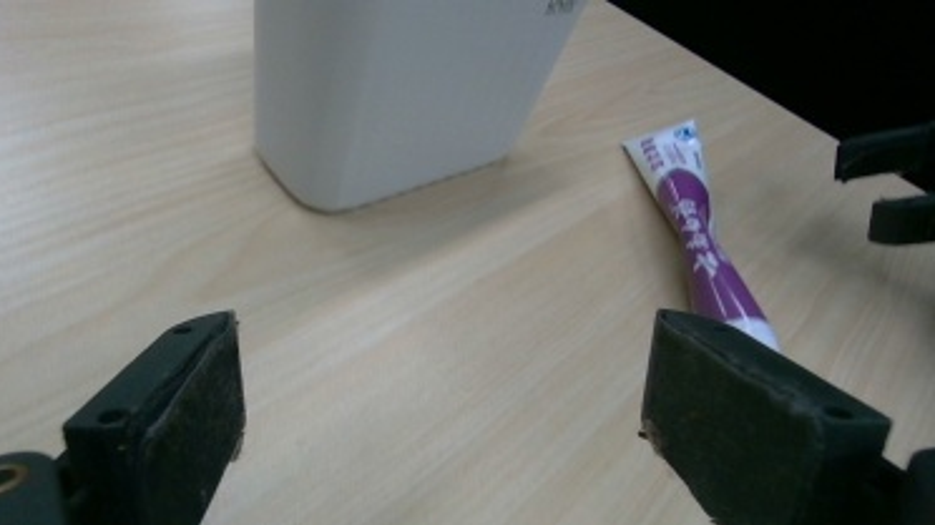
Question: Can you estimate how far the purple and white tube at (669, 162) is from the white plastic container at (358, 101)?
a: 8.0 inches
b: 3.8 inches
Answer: a

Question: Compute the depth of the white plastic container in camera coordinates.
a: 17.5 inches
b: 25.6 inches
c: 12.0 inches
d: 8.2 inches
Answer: d

